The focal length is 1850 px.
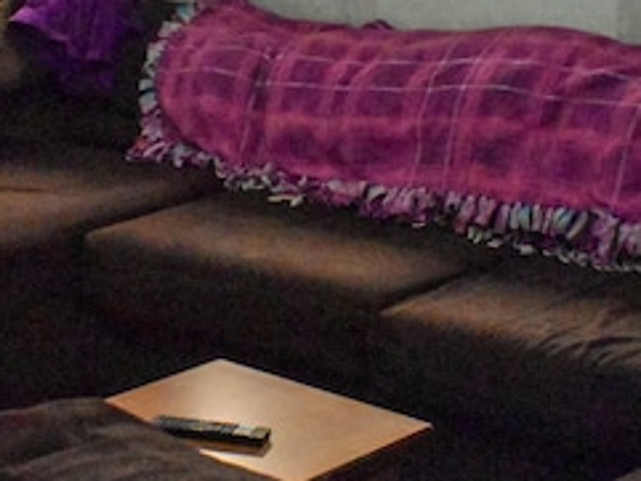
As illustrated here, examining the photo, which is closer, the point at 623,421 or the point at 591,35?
the point at 623,421

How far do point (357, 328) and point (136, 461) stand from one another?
1.79 m

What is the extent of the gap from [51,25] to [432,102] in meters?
1.07

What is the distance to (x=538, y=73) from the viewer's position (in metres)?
3.76

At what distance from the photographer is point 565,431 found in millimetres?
3096

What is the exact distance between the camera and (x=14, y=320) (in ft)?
12.6

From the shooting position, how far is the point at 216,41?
14.2 feet

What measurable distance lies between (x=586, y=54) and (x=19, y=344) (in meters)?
1.31

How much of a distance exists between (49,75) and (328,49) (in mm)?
778

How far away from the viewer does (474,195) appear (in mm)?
3762

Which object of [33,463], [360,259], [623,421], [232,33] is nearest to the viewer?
[33,463]

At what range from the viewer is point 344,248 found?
3656 millimetres

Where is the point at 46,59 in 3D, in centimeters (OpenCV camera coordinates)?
(-67, -44, 449)

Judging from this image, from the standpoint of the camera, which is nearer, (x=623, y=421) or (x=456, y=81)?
(x=623, y=421)

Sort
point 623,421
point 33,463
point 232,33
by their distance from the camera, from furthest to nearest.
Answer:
1. point 232,33
2. point 623,421
3. point 33,463

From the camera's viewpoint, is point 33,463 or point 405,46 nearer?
point 33,463

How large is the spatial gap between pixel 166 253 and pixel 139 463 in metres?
2.11

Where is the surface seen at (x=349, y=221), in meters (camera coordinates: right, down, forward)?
(0.06, -0.04, 3.87)

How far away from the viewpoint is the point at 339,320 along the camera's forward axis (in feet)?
11.2

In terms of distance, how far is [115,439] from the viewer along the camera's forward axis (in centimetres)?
168

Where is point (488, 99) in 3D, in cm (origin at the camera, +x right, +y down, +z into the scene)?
(34, -29, 378)

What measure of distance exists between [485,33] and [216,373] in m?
1.24

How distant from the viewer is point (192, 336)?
3.72 metres
